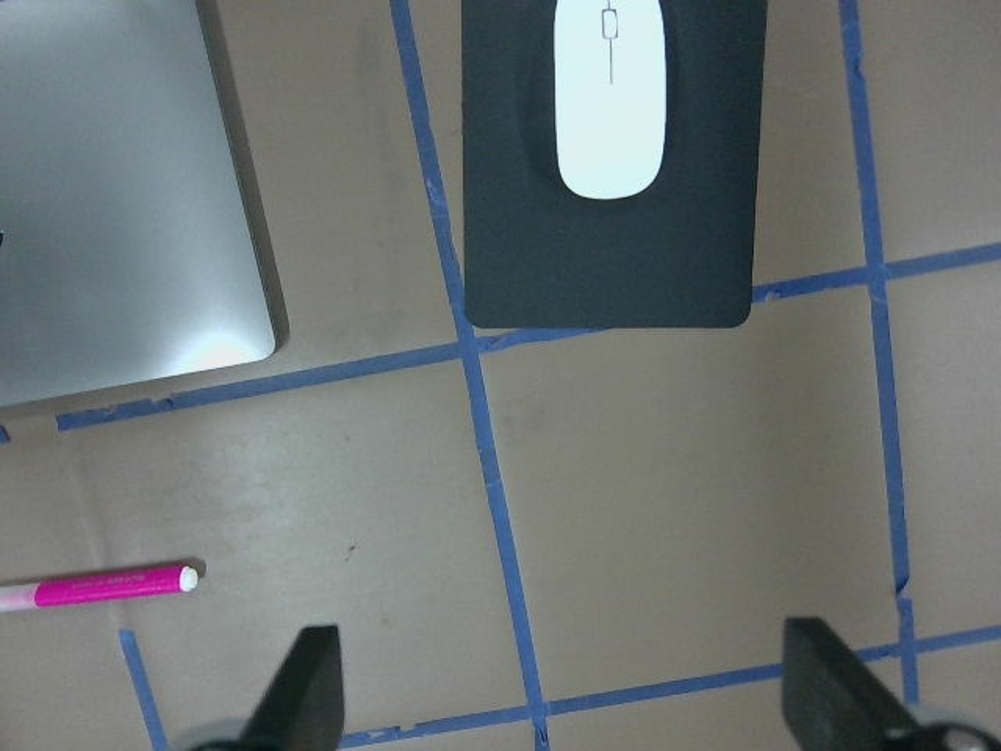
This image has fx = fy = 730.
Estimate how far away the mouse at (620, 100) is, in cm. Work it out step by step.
Real span ≈ 5.8 cm
Endpoints: (556, 100), (665, 100)
Span in the image = 665 − 556 = 109 px
Depth = focal length × real span ÷ span in the image = 730 × 5.8 ÷ 109 = 38.8 cm
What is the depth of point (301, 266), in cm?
41.8
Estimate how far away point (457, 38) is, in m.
0.40
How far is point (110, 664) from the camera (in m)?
0.47
